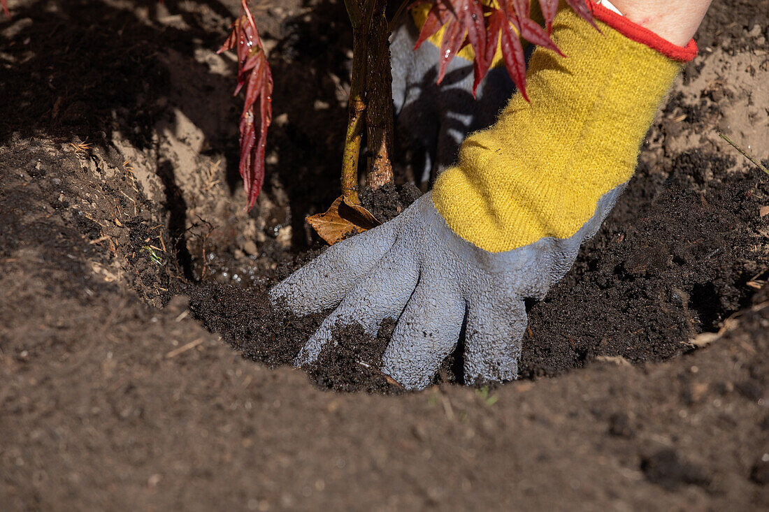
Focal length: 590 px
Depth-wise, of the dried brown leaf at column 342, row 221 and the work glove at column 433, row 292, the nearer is the work glove.
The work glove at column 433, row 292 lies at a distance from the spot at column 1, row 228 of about 19.2 cm.
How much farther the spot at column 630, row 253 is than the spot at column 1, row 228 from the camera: 5.7 cm.
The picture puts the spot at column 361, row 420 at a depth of 21.3 cm.
